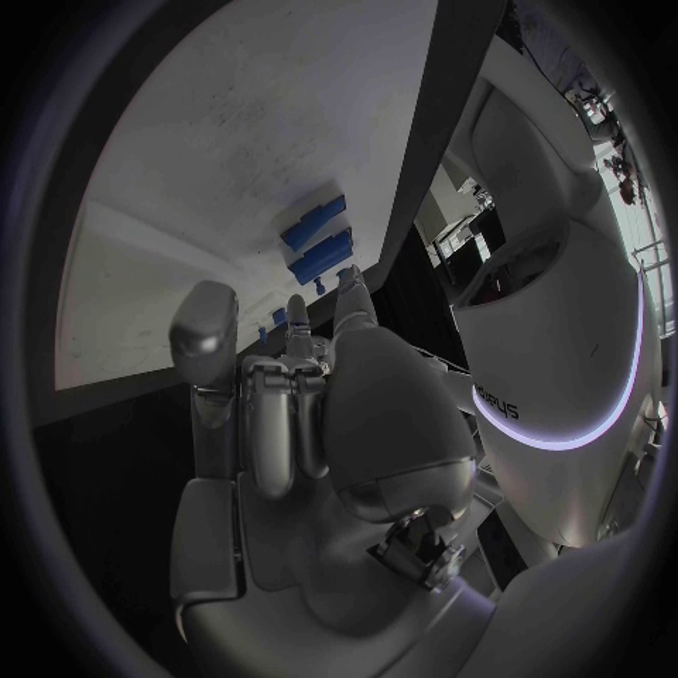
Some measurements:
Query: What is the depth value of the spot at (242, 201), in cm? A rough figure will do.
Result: Around 10 centimeters.
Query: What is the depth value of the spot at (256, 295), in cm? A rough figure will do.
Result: Around 23 centimeters.
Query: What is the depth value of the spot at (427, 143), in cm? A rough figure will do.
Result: Around 13 centimeters.
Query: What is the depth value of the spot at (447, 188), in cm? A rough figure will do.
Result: Around 112 centimeters.
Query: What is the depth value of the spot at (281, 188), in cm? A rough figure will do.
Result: Around 11 centimeters.
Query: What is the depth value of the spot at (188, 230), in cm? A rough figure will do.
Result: Around 9 centimeters.
